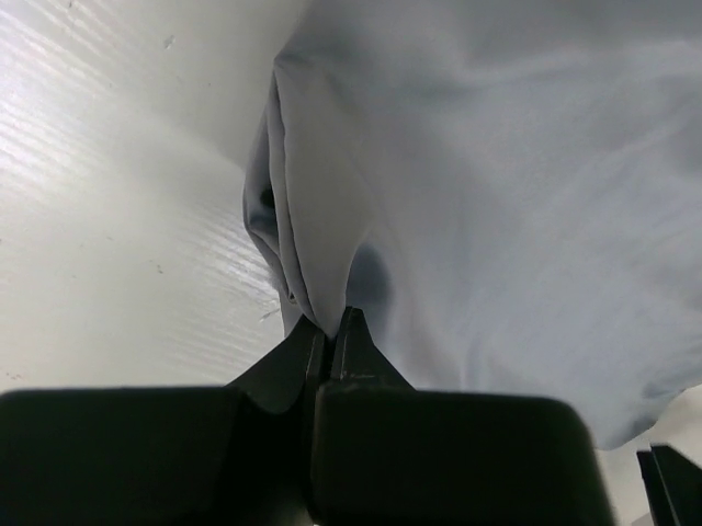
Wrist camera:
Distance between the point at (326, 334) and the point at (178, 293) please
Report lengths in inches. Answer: Somewhere around 3.5 in.
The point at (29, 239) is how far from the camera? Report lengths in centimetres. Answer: I'd estimate 14.6 cm.
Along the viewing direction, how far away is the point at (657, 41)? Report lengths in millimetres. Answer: Close to 170 mm.
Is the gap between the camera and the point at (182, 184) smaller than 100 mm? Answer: No
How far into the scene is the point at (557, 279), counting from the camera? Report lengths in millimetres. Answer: 249 mm or so.
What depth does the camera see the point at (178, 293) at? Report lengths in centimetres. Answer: Roughly 17.7 cm.
